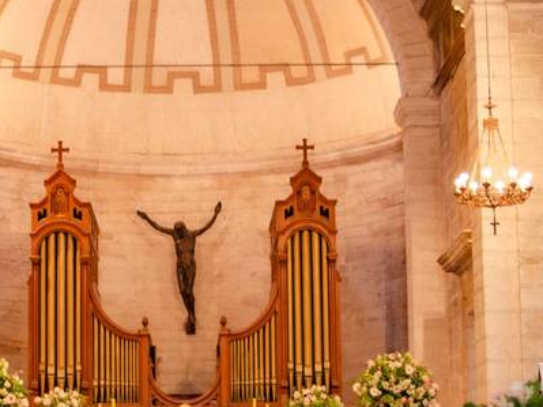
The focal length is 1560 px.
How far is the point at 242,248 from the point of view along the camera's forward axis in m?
24.9

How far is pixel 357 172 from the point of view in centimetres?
2438

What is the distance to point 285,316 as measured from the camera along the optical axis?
72.4ft

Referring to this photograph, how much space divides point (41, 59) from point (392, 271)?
21.0ft

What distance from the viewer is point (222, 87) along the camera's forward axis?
25.3 metres

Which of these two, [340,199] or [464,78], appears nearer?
[464,78]

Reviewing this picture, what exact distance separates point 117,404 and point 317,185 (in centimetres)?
423

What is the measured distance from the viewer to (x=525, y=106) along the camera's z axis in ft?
52.0

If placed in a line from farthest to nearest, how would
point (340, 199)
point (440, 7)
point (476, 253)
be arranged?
point (340, 199)
point (440, 7)
point (476, 253)

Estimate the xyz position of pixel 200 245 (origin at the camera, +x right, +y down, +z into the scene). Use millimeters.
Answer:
(-1133, 675, 24947)

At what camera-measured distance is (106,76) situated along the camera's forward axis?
25.0m

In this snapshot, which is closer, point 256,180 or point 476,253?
point 476,253

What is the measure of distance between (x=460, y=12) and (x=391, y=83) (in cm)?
610

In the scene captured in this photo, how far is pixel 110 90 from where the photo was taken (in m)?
25.1

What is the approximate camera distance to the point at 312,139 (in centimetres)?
2494

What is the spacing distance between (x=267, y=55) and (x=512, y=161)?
32.2 ft

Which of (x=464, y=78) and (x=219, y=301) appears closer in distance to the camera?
(x=464, y=78)

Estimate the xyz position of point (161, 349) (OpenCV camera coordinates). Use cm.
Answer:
(-174, 231, 2458)

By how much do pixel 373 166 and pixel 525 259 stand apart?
8.80 meters

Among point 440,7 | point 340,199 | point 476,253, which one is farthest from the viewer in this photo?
point 340,199

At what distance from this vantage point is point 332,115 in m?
24.8

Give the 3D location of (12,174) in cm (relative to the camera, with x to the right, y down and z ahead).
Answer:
(-402, -45, 2407)

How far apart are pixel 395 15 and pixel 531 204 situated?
5.47 meters
